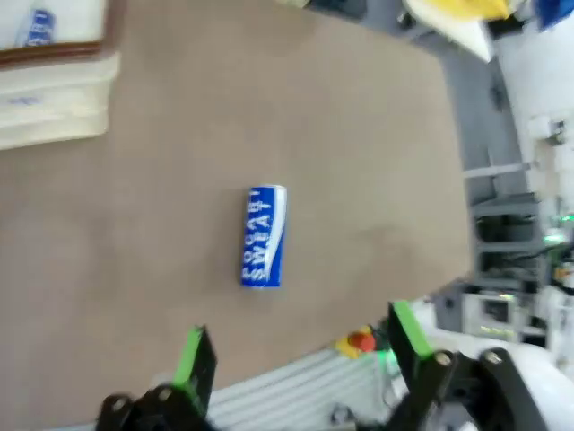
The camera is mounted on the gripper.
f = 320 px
1. From the camera's viewpoint, is the spot at <77, 99> closer in than the spot at <233, 356>?
yes
2. camera to the spot at <376, 33> distance pls
I need it in mm. Number only.
626
3. Quick sanity check: the spot at <127, 102> more than 200mm out from the camera?
yes
4. Say the depth of the spot at <497, 160>. I need it in mm. Number only.
3266
5. How far back from the spot at <511, 400> is the spot at <455, 58> along the optical axis (mm)? Number only.
2724
6. How far is the spot at <511, 400> located from the spot at <455, 58> (mm)? Number only.
3705
